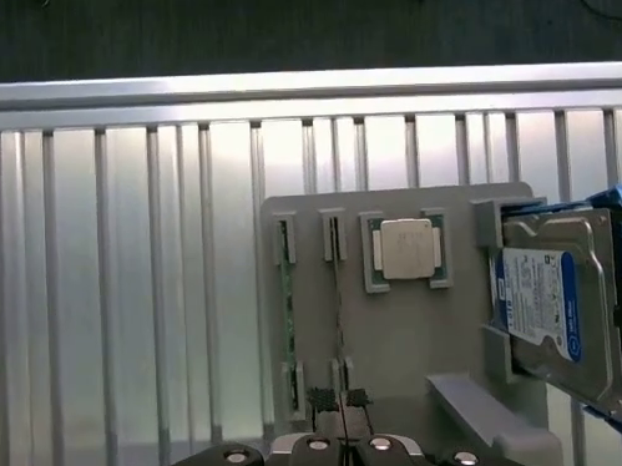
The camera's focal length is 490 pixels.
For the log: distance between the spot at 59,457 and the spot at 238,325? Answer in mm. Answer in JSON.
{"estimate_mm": 167}
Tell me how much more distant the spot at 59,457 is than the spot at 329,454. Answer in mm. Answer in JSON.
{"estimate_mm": 269}
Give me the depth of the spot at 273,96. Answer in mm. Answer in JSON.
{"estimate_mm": 382}
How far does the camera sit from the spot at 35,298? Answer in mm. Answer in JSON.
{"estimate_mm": 373}
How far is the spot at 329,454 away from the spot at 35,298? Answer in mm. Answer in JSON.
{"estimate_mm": 344}
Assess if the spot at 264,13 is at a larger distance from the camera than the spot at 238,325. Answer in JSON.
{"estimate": true}
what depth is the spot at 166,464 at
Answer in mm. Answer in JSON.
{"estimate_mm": 374}
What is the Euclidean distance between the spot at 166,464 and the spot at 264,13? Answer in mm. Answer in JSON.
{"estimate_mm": 1138}
